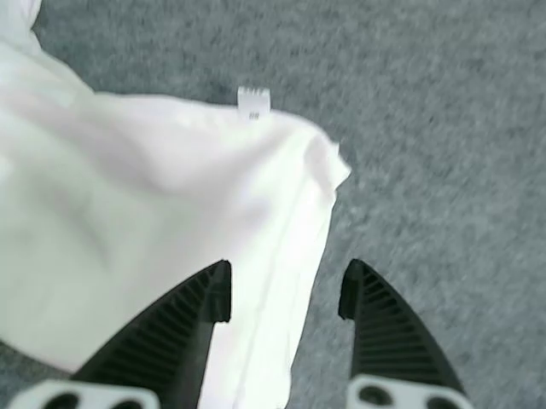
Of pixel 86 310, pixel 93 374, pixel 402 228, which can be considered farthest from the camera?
pixel 402 228

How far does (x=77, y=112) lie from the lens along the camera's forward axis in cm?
18.9

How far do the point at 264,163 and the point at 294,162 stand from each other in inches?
0.57

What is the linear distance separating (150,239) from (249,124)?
7.5 cm

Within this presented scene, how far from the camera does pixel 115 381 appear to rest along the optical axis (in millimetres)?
79

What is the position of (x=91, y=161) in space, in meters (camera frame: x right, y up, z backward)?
(-0.087, 0.019, -0.192)

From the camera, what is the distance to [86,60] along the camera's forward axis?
0.728ft

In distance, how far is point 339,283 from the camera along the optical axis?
0.20m

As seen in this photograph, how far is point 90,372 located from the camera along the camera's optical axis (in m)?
0.08

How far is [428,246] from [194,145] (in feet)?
0.45

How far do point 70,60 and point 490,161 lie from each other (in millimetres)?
251

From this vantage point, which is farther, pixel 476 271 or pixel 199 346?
pixel 476 271

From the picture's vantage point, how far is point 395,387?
0.247 feet

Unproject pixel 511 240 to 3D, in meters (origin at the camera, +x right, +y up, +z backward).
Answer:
(0.138, -0.023, -0.221)

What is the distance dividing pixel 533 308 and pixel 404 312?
16.1cm

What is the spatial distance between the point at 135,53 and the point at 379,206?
0.543ft

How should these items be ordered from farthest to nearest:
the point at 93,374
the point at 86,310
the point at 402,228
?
the point at 402,228, the point at 86,310, the point at 93,374

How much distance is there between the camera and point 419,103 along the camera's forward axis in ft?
0.78

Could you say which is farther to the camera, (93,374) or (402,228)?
(402,228)

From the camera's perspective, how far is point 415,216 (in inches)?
8.59

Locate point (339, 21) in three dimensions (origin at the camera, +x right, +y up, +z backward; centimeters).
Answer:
(4.6, 11.3, -24.6)

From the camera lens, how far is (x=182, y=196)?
195 mm

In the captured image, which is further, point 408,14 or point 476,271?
point 408,14
